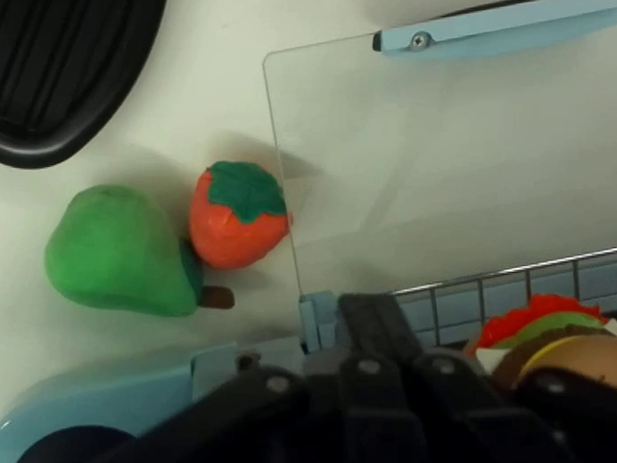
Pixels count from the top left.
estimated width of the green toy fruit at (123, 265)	7.2 centimeters.
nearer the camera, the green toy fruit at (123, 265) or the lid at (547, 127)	The green toy fruit.
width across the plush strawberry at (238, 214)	4.8 centimeters.
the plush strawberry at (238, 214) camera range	31.0 centimeters.
